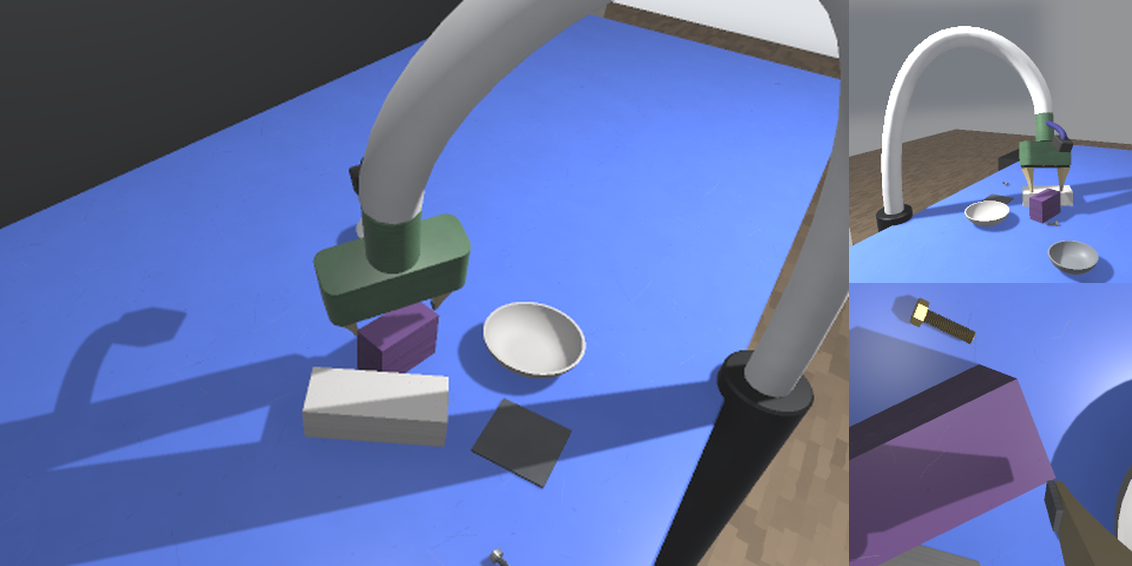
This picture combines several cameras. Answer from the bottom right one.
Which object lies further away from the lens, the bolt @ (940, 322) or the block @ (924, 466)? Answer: bolt
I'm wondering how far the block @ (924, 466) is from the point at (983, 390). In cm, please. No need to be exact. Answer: 3
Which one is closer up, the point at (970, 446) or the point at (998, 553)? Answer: point at (970, 446)
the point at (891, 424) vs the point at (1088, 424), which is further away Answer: point at (1088, 424)
